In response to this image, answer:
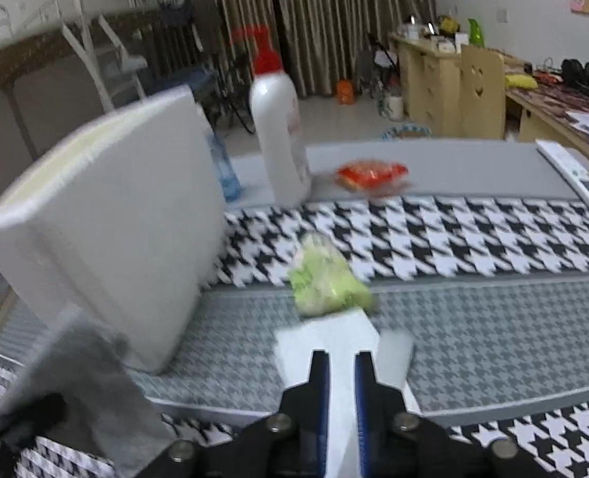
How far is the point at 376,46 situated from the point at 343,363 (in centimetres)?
319.7

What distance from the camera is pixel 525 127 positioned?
690mm

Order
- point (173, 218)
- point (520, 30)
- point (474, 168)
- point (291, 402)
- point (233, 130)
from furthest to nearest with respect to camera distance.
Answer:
point (233, 130)
point (520, 30)
point (474, 168)
point (173, 218)
point (291, 402)

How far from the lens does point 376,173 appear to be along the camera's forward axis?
0.334 metres

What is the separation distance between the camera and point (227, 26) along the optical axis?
3.059 meters

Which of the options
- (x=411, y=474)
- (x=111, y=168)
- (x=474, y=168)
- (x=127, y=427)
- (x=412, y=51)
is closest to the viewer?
(x=411, y=474)

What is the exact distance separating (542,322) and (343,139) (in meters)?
2.347

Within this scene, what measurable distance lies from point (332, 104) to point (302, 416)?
3.457 metres

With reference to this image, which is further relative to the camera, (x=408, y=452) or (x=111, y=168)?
(x=111, y=168)

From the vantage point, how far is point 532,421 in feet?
0.430

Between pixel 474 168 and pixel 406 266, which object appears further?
pixel 474 168

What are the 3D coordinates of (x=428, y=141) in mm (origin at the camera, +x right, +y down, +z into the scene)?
(195, -152, 437)

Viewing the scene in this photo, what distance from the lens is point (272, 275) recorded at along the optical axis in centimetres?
28.3

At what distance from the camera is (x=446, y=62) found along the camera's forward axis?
4.354 feet

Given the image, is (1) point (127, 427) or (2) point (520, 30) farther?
(2) point (520, 30)

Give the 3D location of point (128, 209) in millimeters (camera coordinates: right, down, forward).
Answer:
(-112, -22, 193)

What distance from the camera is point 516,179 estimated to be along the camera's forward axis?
32.9 centimetres

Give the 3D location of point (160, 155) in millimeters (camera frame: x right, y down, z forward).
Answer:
(-101, -64, 220)

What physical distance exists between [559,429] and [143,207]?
0.315 metres

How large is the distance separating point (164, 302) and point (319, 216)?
179 millimetres

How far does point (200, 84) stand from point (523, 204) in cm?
341.5

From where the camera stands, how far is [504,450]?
2.05 inches

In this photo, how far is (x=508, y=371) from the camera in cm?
16.3
